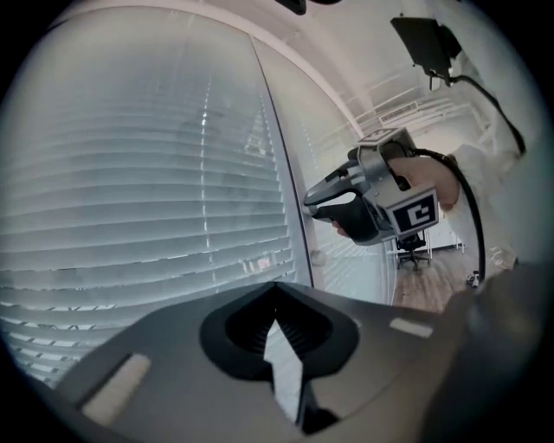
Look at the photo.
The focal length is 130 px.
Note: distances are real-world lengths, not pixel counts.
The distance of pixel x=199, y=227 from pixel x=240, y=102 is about 275 millimetres.
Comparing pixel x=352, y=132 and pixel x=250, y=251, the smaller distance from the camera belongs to pixel x=250, y=251.
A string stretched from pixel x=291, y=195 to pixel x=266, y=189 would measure 59 millimetres.
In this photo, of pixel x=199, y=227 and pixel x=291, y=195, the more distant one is pixel x=291, y=195.
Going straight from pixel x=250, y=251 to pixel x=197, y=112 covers 241 millimetres.
